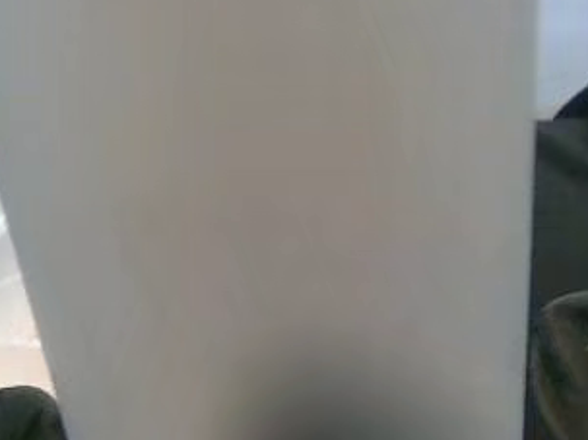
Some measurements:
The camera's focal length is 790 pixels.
Depth of point x=472, y=309 from the viewer? About 6.7 centimetres.
How far away does point x=317, y=336 sit from the point where this was shot? About 6.4 centimetres.
Judging from the image, how far is point x=140, y=320 from point x=150, y=386? About 0.7 centimetres.
Depth to point x=90, y=278, please. About 6.5 centimetres.
How far back from the lens is point x=113, y=241? About 6.2 centimetres.
Work out how far point x=90, y=278 is from point x=99, y=101. About 1.6 centimetres.
Work out how far point x=150, y=386 is from the camera's viewpoint. About 6.6 centimetres.
What is the distance between the camera and point x=140, y=320? About 6.4 centimetres.
